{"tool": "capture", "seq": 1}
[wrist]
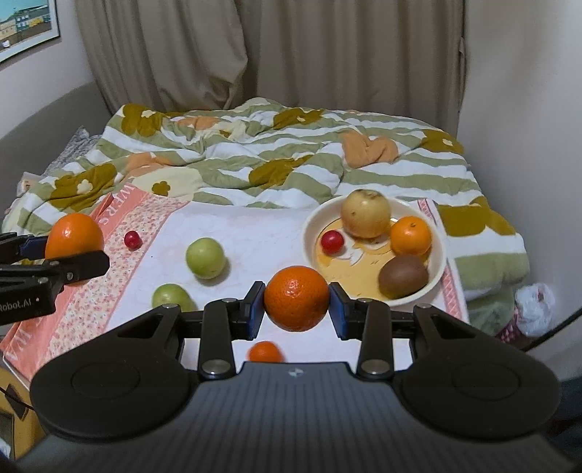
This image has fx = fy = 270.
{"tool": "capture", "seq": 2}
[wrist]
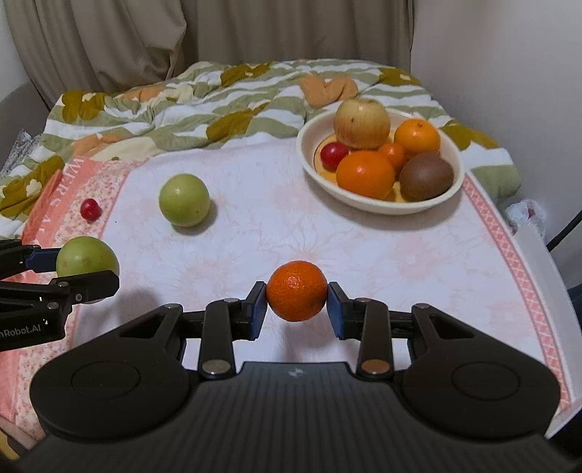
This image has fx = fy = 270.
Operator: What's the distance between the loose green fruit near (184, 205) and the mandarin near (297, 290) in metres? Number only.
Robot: 0.170
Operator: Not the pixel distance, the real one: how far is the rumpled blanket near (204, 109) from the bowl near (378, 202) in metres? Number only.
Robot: 0.805
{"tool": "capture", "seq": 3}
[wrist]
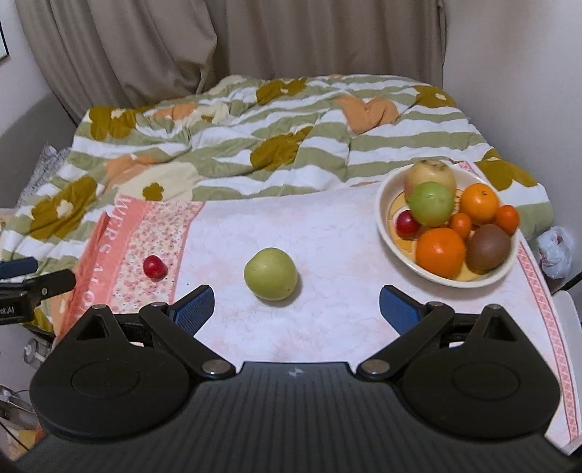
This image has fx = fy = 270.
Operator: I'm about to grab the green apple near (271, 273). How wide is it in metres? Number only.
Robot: 0.056
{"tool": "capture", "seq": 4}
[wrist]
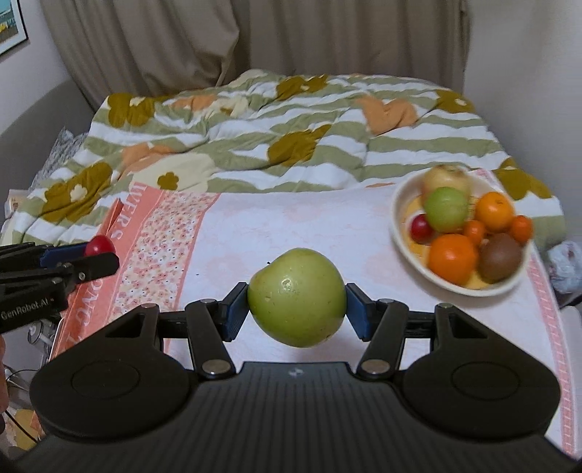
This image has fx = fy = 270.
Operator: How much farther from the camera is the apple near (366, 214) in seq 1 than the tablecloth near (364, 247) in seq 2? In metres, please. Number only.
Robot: 0.110
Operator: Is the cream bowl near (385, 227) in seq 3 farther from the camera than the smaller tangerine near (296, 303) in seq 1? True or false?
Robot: True.
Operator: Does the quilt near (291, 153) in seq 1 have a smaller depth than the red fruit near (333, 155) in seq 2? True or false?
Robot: False.
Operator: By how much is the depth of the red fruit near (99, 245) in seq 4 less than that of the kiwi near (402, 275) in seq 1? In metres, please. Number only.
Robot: 0.123
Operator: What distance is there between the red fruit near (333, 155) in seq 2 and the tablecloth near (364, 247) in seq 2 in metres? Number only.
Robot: 0.113
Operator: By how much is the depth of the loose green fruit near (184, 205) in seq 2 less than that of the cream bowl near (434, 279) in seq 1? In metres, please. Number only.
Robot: 0.044
